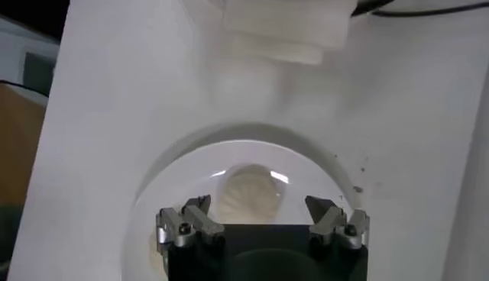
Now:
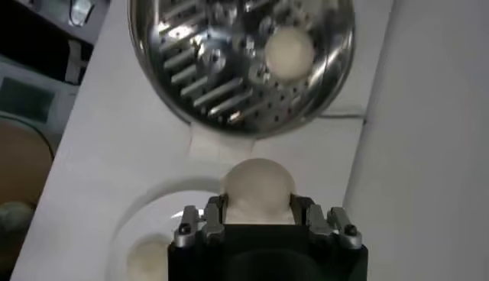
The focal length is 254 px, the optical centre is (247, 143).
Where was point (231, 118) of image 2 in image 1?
out of view
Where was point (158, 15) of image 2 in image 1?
out of view
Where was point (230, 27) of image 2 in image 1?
out of view
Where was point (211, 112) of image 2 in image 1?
out of view
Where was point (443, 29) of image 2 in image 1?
out of view
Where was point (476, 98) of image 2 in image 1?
out of view
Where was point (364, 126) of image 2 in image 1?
out of view
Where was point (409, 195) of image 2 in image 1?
out of view
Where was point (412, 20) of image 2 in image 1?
out of view
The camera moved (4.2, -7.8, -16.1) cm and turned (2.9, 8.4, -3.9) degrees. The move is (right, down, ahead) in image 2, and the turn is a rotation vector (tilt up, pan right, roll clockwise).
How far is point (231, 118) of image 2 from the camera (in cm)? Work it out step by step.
Same point in image 1: out of view, so can't triangulate
Depth: about 38.0 cm
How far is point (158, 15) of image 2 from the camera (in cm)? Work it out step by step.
Same point in image 1: out of view, so can't triangulate
Depth: about 35.9 cm
